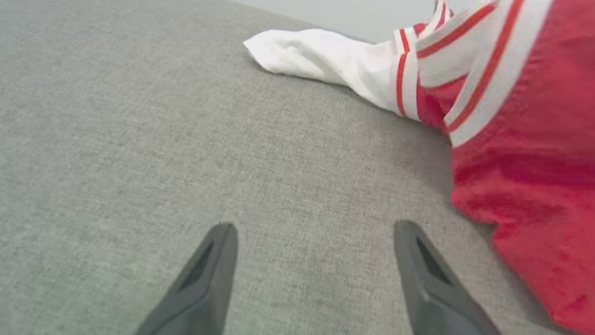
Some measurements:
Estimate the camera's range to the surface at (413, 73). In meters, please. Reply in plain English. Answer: In this image, the depth of the surface at (413, 73) is roughly 0.239 m.
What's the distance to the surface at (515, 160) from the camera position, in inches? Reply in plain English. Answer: Measured from the camera, the surface at (515, 160) is 6.6 in away.
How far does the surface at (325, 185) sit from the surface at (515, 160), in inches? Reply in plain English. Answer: A straight line from the surface at (515, 160) to the surface at (325, 185) would be 3.5 in long.
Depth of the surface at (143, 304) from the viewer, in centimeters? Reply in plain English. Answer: The depth of the surface at (143, 304) is 14.5 cm.
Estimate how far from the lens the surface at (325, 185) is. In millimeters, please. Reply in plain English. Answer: In camera coordinates, the surface at (325, 185) has a depth of 201 mm.
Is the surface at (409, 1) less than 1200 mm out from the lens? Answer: Yep
